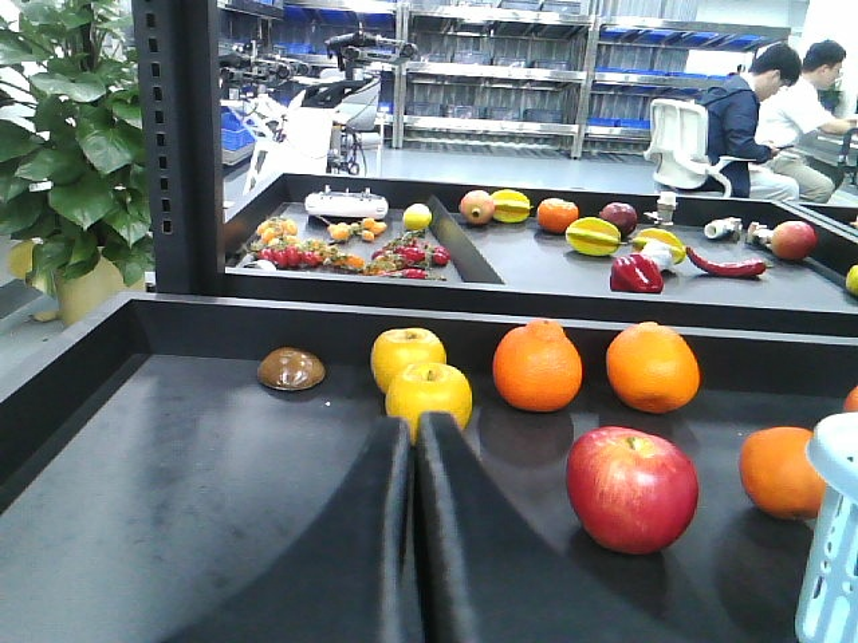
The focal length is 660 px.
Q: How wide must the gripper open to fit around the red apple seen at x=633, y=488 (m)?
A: 0.096 metres
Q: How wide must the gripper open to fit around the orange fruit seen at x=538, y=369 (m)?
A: 0.094 metres
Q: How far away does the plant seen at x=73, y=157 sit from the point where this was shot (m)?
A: 2.072 metres
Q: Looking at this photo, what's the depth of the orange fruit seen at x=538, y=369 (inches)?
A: 27.2 inches
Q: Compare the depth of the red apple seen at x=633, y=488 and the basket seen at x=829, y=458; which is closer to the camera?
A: the basket
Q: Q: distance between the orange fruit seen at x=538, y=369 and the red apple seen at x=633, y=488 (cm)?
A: 21.4 centimetres
